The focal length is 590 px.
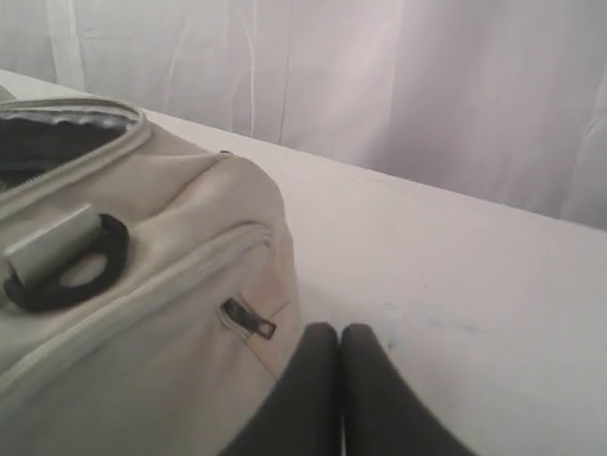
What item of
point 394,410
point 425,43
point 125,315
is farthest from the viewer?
point 425,43

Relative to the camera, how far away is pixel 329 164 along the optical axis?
774 millimetres

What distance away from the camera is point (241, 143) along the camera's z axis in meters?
0.80

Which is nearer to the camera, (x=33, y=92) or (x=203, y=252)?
(x=203, y=252)

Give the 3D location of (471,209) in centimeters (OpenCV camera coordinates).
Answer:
(20.2, -2.2, 69.8)

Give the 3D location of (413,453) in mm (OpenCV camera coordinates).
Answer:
(14, 28, 73)

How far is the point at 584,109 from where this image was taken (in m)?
0.69

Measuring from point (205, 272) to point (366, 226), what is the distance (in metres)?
0.41

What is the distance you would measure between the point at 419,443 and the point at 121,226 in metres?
0.19

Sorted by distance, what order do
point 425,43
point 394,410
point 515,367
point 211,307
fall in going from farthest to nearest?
point 425,43 → point 515,367 → point 211,307 → point 394,410

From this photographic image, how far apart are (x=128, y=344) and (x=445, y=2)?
2.053ft

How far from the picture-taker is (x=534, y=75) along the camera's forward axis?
2.289 feet

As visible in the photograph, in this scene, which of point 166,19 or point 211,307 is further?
point 166,19

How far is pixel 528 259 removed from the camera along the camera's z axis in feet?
2.00

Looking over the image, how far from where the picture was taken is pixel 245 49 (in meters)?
0.85

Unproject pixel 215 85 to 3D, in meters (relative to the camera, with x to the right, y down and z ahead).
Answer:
(-0.134, -0.217, 0.900)

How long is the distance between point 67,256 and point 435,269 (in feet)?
1.35

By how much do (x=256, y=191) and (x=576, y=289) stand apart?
410mm

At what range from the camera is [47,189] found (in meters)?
0.26

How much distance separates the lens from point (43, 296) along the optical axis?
22.1 centimetres

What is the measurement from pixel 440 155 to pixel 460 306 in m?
0.32

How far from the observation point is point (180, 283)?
23.0cm

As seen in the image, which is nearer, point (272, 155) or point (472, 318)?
point (472, 318)
